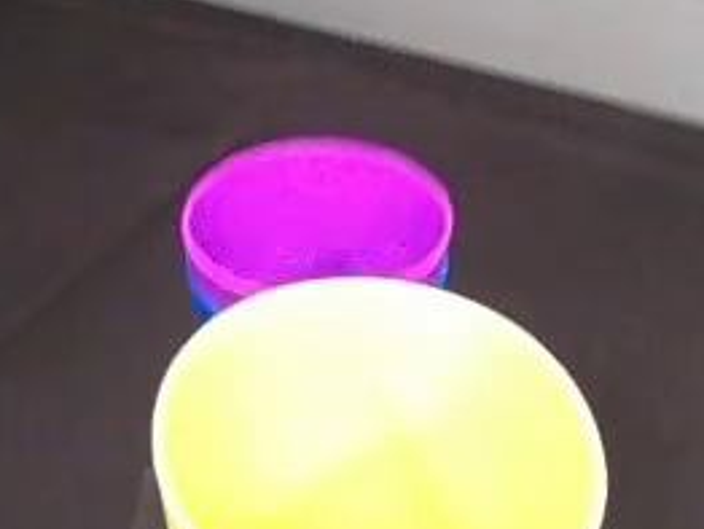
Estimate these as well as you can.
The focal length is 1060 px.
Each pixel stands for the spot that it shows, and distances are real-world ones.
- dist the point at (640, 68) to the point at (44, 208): 48.3 centimetres
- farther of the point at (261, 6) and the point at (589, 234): The point at (261, 6)
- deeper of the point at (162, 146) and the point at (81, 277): The point at (162, 146)
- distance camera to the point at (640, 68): 74.9 centimetres
